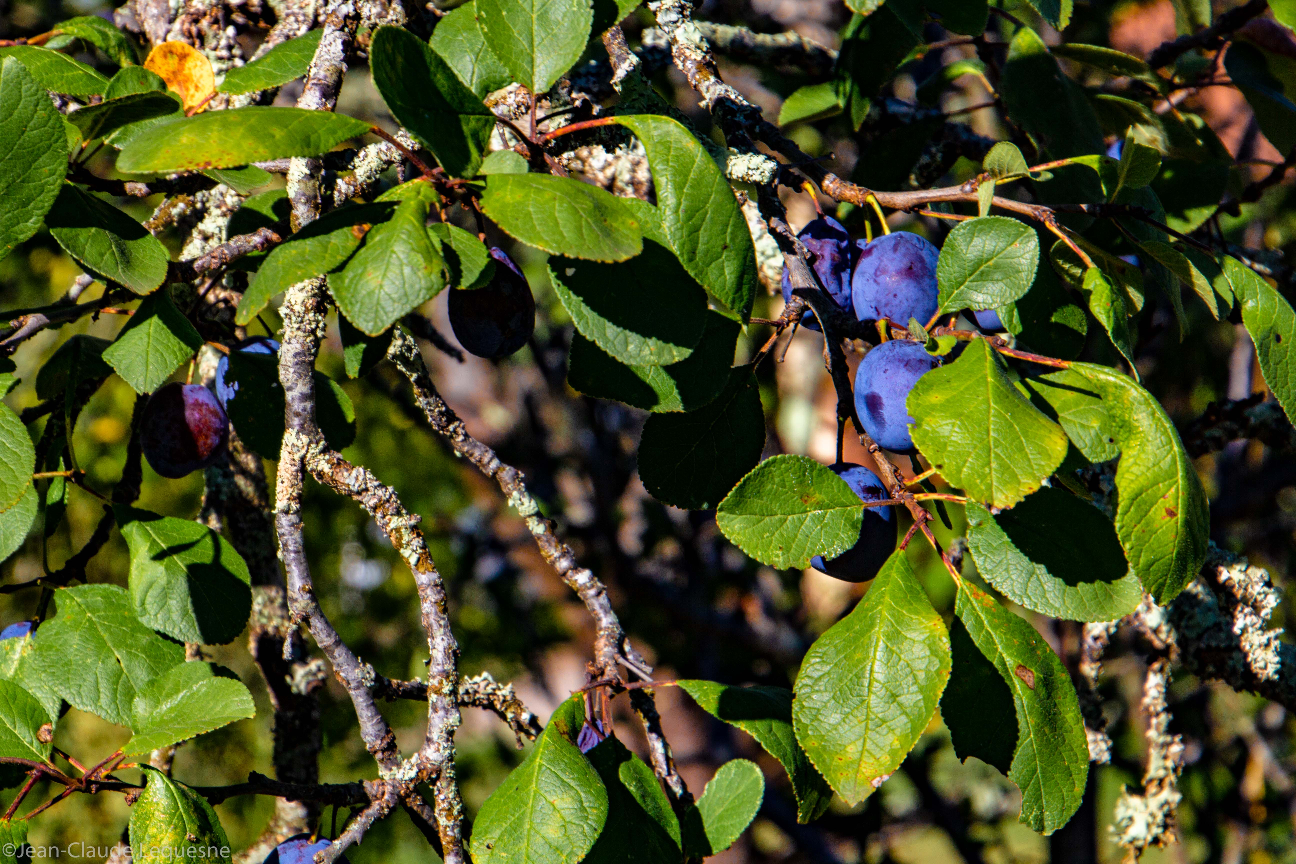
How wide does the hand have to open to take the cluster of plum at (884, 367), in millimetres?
Probably around 60mm.
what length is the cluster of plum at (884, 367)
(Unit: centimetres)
close to 10.4cm
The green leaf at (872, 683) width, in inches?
Somewhere near 1.4in.
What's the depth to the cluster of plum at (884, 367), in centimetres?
35.6cm.
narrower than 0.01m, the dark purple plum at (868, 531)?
No
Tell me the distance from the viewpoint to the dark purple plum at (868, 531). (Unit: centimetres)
About 36.8cm from the camera.
